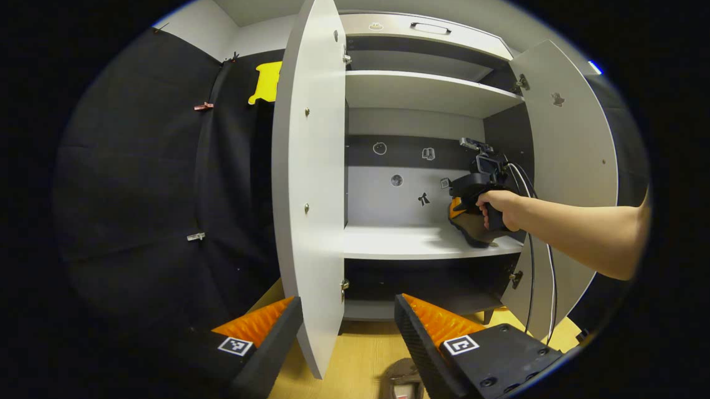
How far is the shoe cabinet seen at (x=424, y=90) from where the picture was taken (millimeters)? 454 mm
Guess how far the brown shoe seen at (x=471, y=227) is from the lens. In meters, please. 0.431 m
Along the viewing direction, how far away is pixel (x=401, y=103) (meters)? 0.573 m
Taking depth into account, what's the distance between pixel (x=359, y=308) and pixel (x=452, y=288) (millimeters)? 321 mm
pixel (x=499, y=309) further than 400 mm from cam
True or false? true
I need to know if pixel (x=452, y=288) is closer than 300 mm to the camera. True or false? false
